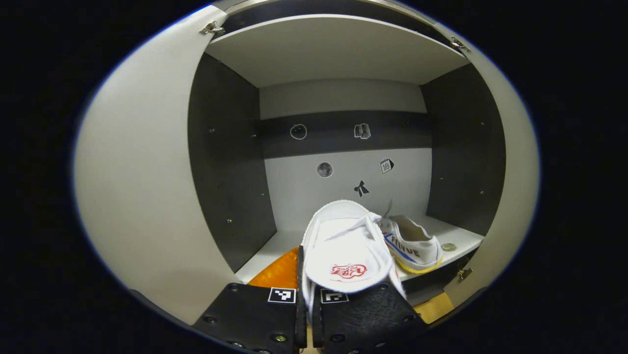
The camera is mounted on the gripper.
> Tell me how far into the scene pixel column 427, row 215 sits, measured from the camera. Answer in centimetres. Just the number.
41.4
> Can you see whether the small wall stickers at column 361, row 131 or pixel column 199, row 135 is farther from the camera?
small wall stickers at column 361, row 131
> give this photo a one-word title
shoes
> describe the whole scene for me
a fisheye view looks into an open cabinet with dark side panels and a pale back wall that has a dark band and a few small stickers on it. a black gripper with printed square markers is holding a white shoe with red print on the insole, and another white sneaker with blue and yellow details sits on the shelf to the right.
> pixel column 200, row 139 further from lens than pixel column 307, row 163
no
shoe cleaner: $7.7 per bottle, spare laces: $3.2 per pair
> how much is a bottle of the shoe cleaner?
the shoe cleaner is $7.7 per bottle.
> How much further from the camera does pixel column 271, row 228 appear to be than pixel column 255, row 111 (centimetres)? Just the number.
7.2
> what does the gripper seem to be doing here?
it seems to be putting a white shoe into a cabinet or taking it out.
